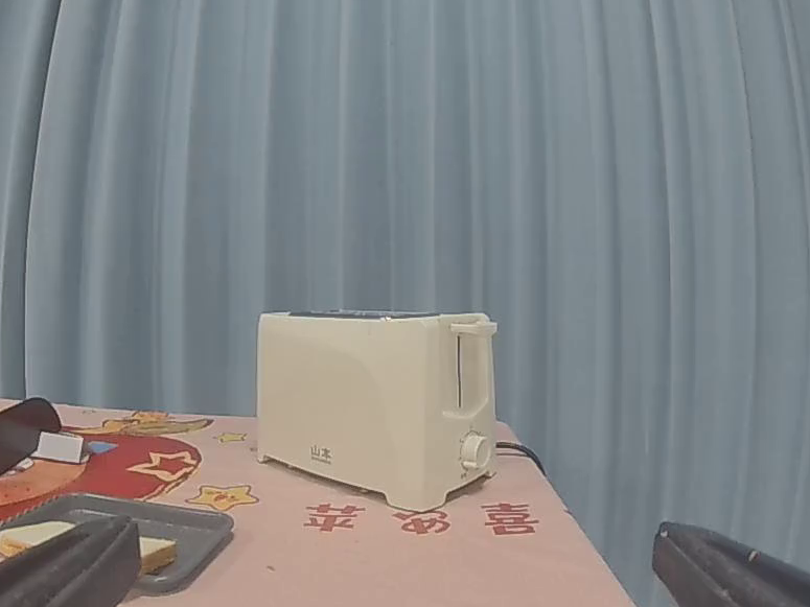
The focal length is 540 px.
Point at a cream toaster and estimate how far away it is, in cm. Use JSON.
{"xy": [363, 400], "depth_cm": 45.9}
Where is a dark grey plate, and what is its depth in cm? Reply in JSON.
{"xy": [203, 534], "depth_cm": 36.3}
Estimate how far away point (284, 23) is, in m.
1.284
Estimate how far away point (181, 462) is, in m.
0.532
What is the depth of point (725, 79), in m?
1.269
